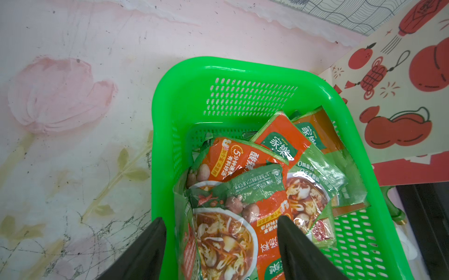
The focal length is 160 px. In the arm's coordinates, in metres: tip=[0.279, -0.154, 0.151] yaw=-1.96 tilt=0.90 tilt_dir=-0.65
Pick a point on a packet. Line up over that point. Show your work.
Packet: pixel (237, 211)
Where the gripper would land: (198, 217)
Gap right in the image ~ 0.038 m
Gap up in the image ~ 0.005 m
Image right, in the arm's axes = (cos(yaw), sin(yaw)) = (cos(-1.96), sin(-1.96)) = (-0.379, -0.925)
Image up, in the arm's axes = (-sin(yaw), cos(yaw)) = (0.925, -0.379)
Move = gap right * image right + gap up * image up = 0.038 * (-0.379, -0.925) + 0.005 * (0.925, -0.379) = (-0.010, -0.037) m
New position = tip + move = (0.279, -0.154) + (-0.010, -0.037) = (0.269, -0.191) m
Distance to move = sqrt((-0.010)**2 + (-0.037)**2) = 0.038 m
Already lined up (within 0.02 m)? 0.038 >= 0.02, so no
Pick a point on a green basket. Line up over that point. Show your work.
Green basket: pixel (214, 94)
Where the gripper would land: (198, 217)
Gap right in the image ~ 0.012 m
Gap up in the image ~ 0.140 m
Image right, in the arm's axes = (cos(yaw), sin(yaw)) = (cos(-1.96), sin(-1.96)) = (-0.379, -0.925)
Image up, in the arm's axes = (-sin(yaw), cos(yaw)) = (0.925, -0.379)
Move = gap right * image right + gap up * image up = 0.012 * (-0.379, -0.925) + 0.140 * (0.925, -0.379) = (0.125, -0.064) m
New position = tip + move = (0.279, -0.154) + (0.125, -0.064) = (0.404, -0.218) m
Distance to move = sqrt(0.125**2 + (-0.064)**2) = 0.140 m
Already lined up (within 0.02 m)? 0.140 >= 0.02, so no
